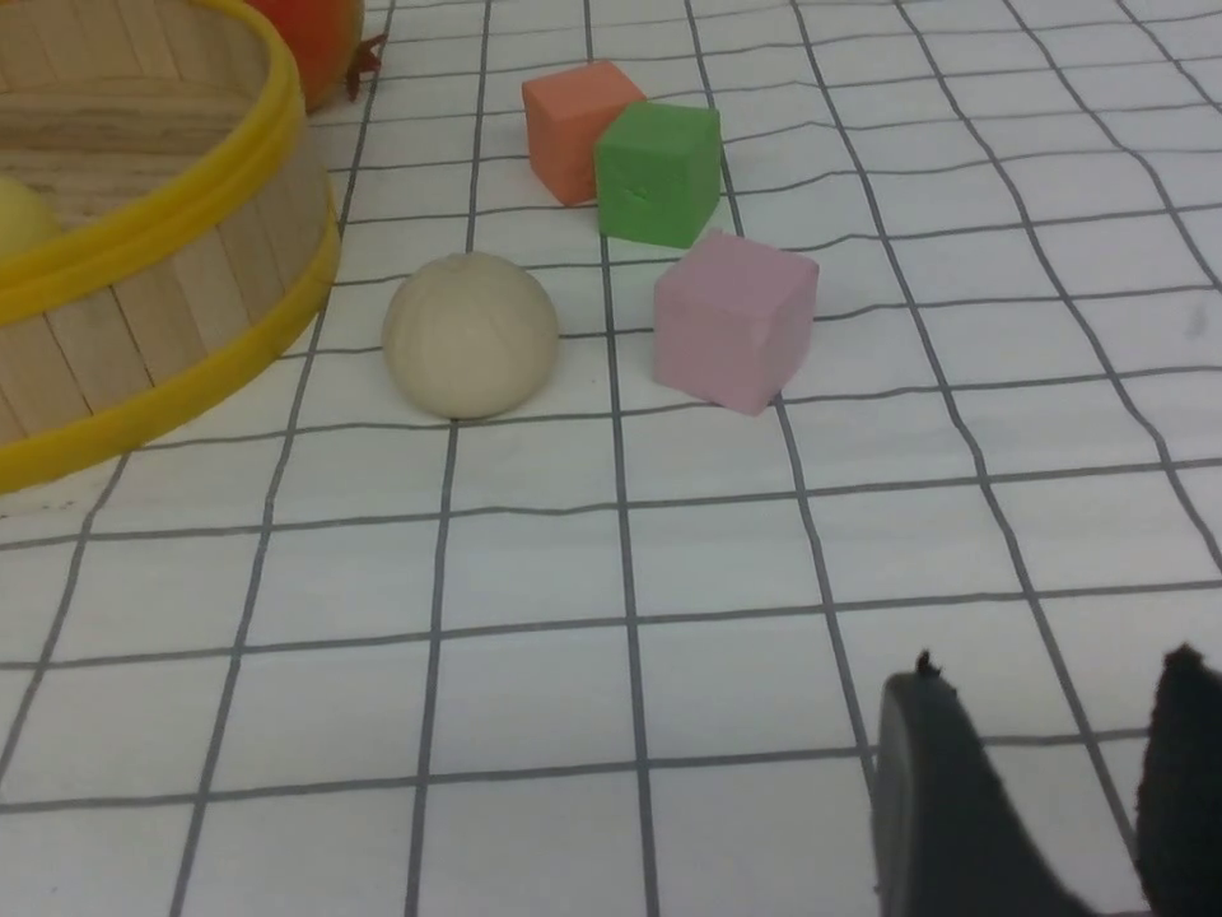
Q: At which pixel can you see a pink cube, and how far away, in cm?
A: (735, 322), 30.5 cm
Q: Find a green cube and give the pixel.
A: (660, 172)
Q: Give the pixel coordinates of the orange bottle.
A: I can't spot any orange bottle.
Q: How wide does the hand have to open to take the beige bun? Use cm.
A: about 5.1 cm
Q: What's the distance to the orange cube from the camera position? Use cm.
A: about 39.5 cm
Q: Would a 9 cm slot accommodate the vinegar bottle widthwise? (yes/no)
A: This image doesn't seem to have a vinegar bottle in it.
